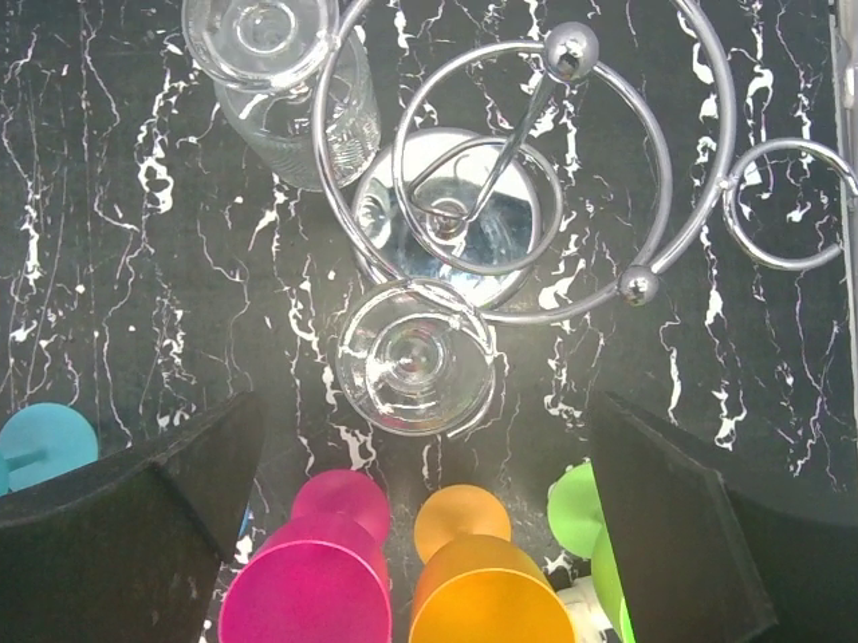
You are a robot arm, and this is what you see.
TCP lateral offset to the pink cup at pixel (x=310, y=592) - left: 0.050 metres
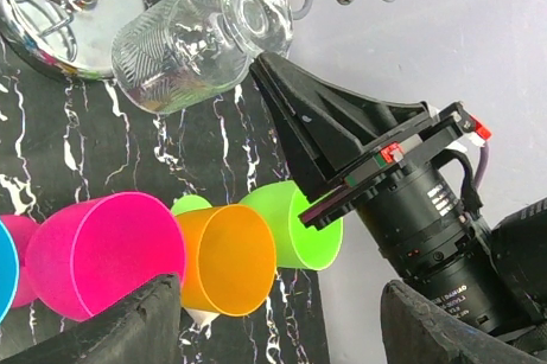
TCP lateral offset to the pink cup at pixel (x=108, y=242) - left: 0.120 metres
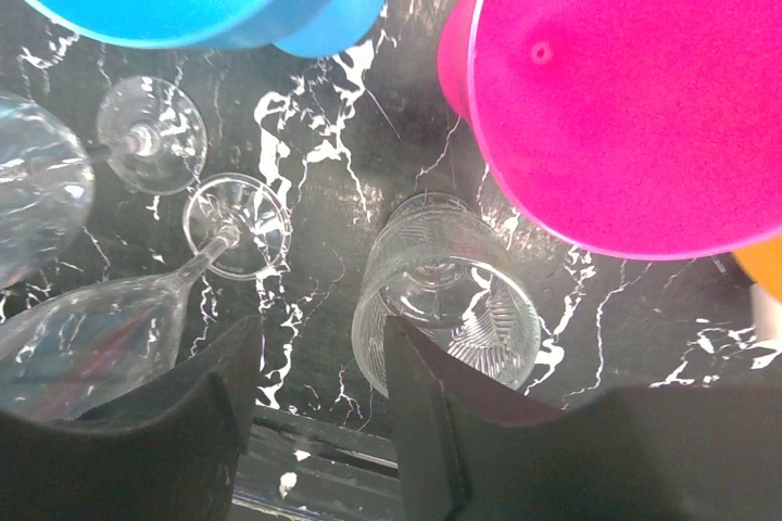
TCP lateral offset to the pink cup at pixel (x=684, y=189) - right: 0.083 metres
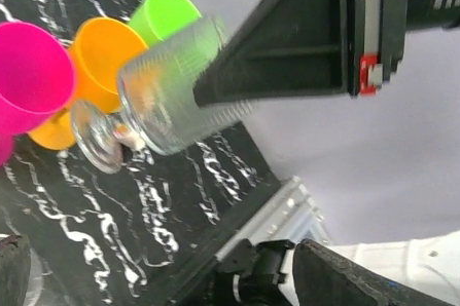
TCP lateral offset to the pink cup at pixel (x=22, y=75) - left: 0.136 metres
